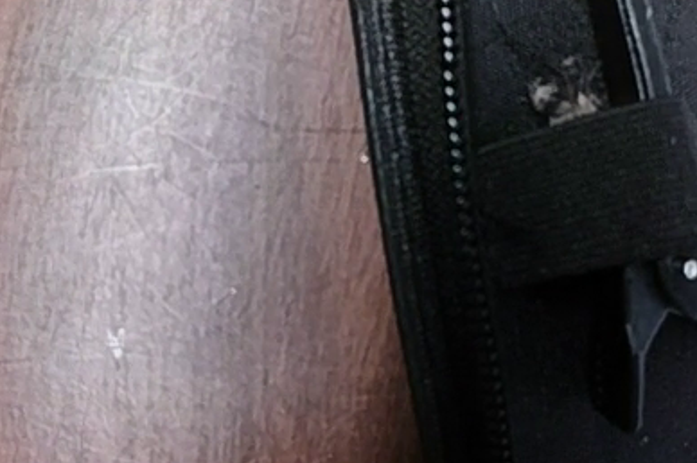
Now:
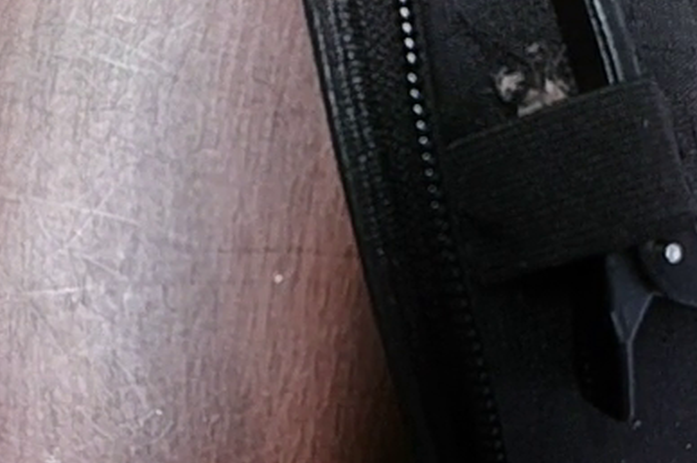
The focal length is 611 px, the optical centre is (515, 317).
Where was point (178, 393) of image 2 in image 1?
[255, 271]
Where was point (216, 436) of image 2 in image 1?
[290, 317]
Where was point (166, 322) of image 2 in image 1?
[249, 198]
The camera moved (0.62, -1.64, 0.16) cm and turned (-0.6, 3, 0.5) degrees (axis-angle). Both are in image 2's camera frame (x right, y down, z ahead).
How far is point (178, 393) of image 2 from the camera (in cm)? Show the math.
Match in image 1: (255, 271)
Lens distortion: too large to triangulate
Estimated depth ~ 7.1 cm
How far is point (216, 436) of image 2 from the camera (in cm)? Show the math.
Match in image 1: (290, 317)
Lens distortion: too large to triangulate
Estimated depth ~ 7.4 cm
